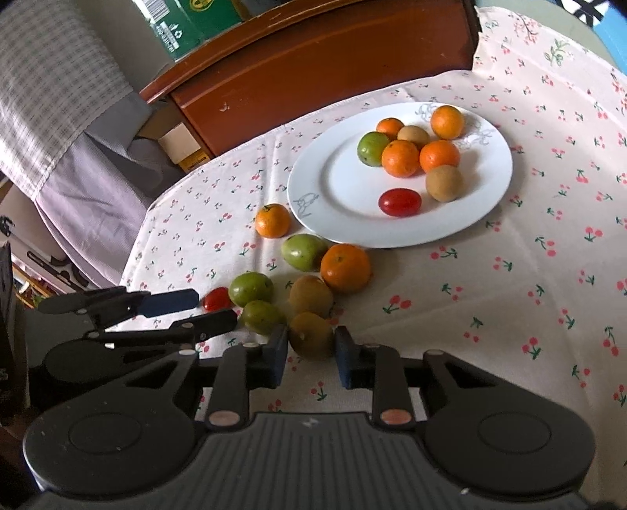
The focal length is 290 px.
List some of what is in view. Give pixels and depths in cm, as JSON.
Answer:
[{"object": "brown fruit", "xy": [312, 334], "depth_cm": 13.7}, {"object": "white plate", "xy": [314, 184], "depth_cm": 26.3}]

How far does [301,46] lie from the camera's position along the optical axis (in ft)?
0.97

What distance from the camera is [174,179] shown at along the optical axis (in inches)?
23.17

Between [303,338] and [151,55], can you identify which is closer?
[303,338]

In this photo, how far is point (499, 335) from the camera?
0.13 metres

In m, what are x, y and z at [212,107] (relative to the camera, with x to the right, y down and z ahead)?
(-0.140, -0.224, 0.358)

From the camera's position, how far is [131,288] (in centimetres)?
31.6

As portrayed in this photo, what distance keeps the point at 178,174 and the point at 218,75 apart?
12.77 inches

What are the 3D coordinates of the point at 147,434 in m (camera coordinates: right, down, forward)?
(-0.033, 0.035, 0.045)

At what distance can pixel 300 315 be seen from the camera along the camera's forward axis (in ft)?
0.47

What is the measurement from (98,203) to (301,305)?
0.57 metres

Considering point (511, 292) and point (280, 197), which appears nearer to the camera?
point (511, 292)

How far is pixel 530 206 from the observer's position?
166mm

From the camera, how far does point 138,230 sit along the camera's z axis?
569 mm

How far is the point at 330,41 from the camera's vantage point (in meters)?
0.29

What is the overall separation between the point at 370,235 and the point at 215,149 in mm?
328

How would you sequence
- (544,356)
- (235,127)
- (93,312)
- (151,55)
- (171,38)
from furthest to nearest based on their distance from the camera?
(151,55)
(235,127)
(171,38)
(93,312)
(544,356)

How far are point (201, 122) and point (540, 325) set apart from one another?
0.46 m
